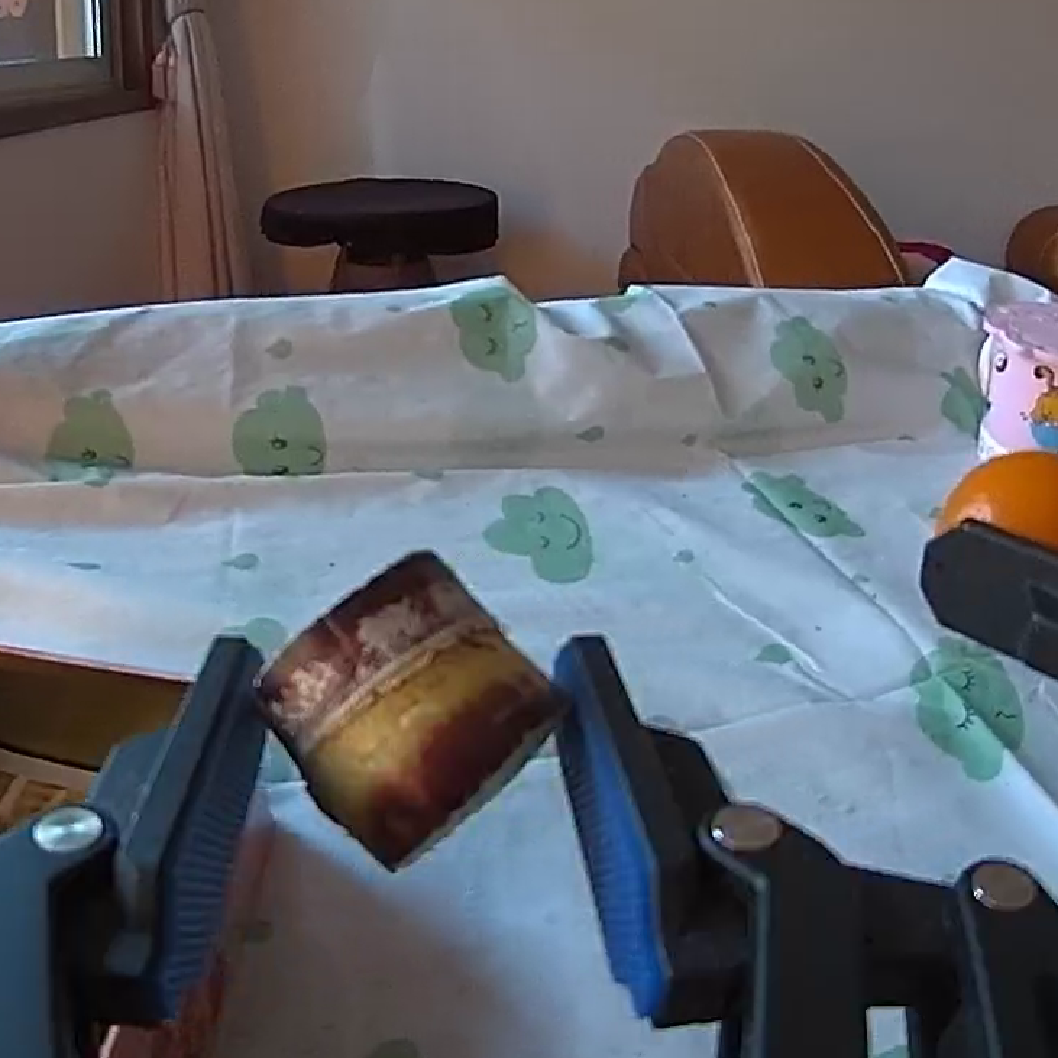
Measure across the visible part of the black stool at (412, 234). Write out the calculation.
Physical size ≈ 56.8 cm
Opposite edges: (264, 234), (498, 234)
Size in the image = 498 - 264 = 234 px
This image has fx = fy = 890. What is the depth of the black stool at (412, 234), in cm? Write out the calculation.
Distance from the camera = focal length * physical size / size in the image = 890 * 56.8 / 234 = 216.0 cm
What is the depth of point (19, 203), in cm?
171.2
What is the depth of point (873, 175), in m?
2.244
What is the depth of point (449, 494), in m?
0.391
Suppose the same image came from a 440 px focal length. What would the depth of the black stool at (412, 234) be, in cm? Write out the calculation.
Distance from the camera = focal length * physical size / size in the image = 440 * 56.8 / 234 = 106.8 cm
